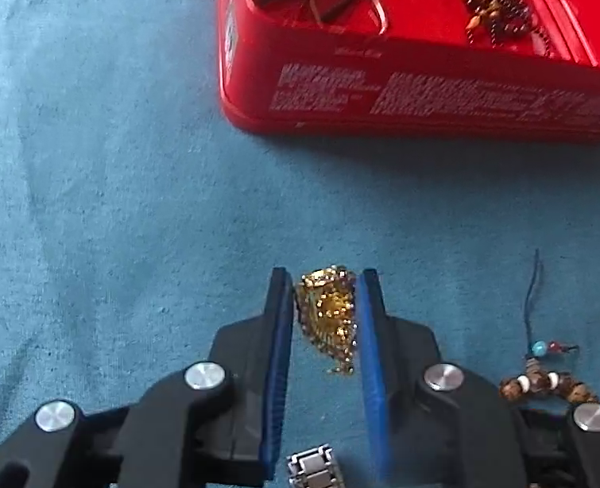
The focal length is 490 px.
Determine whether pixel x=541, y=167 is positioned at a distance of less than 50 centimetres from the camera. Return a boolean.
True
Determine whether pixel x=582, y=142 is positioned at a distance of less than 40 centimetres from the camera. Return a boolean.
True
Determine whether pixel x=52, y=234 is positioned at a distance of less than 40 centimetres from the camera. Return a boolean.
True
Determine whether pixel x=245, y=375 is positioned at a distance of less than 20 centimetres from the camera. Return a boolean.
True
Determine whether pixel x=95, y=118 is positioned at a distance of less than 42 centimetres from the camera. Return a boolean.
True
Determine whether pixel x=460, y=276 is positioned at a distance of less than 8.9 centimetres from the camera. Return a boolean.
False
